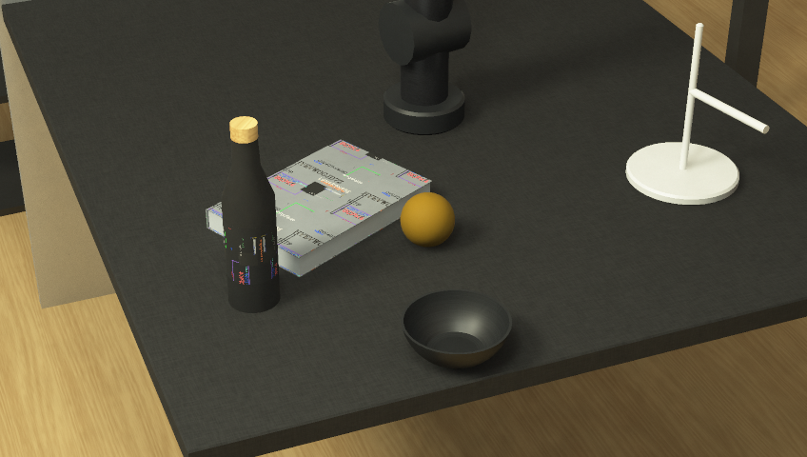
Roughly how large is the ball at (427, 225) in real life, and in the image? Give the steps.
Real size ≈ 6.5 cm
Opposite edges: (427, 192), (427, 247)
Size in the image = 247 - 192 = 55 px
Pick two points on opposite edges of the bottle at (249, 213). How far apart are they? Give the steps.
Real size ≈ 5.8 cm
Opposite edges: (223, 216), (275, 212)
Size in the image = sqrt((275 - 223)^2 + (216 - 212)^2) = 52 px
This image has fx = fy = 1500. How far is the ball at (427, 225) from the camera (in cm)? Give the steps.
Depth = focal length * real size / size in the image = 1500 * 6.5 / 55 = 177.3 cm
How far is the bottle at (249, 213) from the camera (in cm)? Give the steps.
Depth = focal length * real size / size in the image = 1500 * 5.8 / 52 = 167.3 cm
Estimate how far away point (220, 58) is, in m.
2.279
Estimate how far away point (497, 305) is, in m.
1.667
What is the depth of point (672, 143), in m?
2.032
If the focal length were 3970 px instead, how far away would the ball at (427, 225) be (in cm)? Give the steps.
Depth = focal length * real size / size in the image = 3970 * 6.5 / 55 = 469.2 cm
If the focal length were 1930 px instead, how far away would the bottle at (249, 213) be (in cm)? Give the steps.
Depth = focal length * real size / size in the image = 1930 * 5.8 / 52 = 215.3 cm
